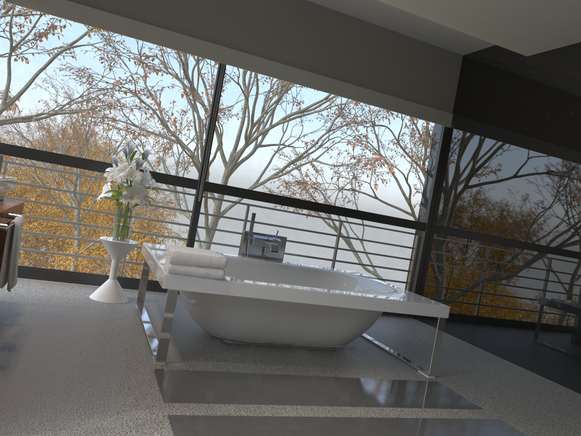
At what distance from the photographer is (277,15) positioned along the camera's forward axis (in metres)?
4.81

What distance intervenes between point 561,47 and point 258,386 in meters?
3.87

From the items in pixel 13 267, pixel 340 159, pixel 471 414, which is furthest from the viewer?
pixel 340 159

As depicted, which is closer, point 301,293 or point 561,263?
point 301,293

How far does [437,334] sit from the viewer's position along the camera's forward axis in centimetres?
345

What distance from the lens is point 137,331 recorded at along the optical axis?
130 inches

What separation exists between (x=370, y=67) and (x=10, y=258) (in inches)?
155

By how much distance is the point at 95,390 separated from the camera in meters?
2.29

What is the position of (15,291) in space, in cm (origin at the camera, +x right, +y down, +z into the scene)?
(-205, 59, 375)

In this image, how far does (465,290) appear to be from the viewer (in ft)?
16.4

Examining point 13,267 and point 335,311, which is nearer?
point 13,267

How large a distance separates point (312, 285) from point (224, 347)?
121 centimetres

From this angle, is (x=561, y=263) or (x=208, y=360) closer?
(x=208, y=360)

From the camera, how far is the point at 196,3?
14.9ft

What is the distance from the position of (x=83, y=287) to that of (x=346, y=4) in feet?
11.6

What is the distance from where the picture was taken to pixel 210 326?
130 inches

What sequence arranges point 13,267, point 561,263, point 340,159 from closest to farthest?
point 13,267 < point 561,263 < point 340,159

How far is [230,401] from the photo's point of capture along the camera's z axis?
8.01 ft

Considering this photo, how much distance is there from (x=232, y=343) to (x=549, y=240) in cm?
275

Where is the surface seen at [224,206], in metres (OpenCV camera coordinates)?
(-0.83, -0.08, 6.34)

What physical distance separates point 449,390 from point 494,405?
28 centimetres

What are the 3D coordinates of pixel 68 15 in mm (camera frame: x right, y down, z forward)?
(-1828, -1632, 4151)

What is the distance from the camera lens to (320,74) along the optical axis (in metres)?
5.02
